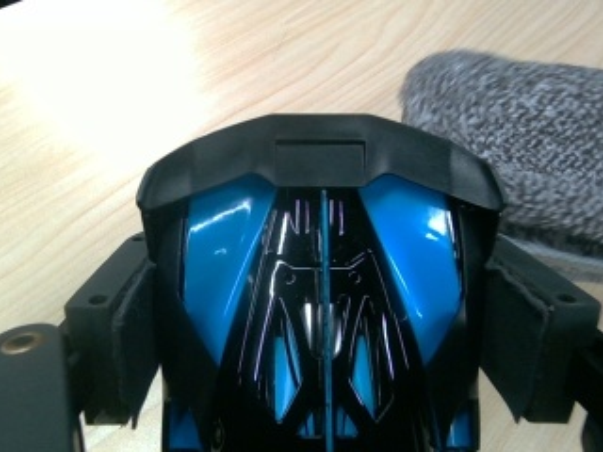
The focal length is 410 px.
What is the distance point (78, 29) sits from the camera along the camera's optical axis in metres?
0.305

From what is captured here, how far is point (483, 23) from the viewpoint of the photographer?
33.7 centimetres

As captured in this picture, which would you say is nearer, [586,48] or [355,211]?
[355,211]

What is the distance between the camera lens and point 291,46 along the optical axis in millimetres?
307

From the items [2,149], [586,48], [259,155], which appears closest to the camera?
[259,155]

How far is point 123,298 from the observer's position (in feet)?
0.214

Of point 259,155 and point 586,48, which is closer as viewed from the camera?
point 259,155

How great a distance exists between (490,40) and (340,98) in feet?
0.460

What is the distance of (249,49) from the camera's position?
30.2 cm

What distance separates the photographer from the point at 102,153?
240 millimetres

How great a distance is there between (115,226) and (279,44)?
0.187 meters

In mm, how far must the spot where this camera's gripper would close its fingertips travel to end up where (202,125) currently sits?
173

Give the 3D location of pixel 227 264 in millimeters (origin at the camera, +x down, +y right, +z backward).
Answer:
(7, -13, -72)

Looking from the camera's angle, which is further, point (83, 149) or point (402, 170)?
point (83, 149)

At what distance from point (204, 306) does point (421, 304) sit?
0.038 m

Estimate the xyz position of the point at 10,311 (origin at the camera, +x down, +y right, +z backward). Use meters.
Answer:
(0.041, -0.138, -0.183)

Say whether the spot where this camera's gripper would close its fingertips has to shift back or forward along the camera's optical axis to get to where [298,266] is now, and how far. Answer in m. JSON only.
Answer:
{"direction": "back", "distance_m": 0.041}

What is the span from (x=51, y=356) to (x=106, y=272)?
0.062ft

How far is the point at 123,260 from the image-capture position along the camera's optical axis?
0.075 m

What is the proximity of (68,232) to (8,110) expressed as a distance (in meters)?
0.115

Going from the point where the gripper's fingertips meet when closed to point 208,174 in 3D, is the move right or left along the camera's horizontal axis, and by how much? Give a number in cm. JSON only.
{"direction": "left", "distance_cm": 1.7}

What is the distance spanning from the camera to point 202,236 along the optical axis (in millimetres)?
72

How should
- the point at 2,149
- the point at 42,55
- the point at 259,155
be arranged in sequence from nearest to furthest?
the point at 259,155 → the point at 2,149 → the point at 42,55

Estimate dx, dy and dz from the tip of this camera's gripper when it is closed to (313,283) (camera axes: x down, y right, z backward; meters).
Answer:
(0.003, 0.001, 0.041)

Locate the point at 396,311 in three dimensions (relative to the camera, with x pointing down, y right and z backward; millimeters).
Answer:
(15, 17, -73)

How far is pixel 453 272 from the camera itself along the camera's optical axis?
7.5cm

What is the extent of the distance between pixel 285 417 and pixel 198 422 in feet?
0.051
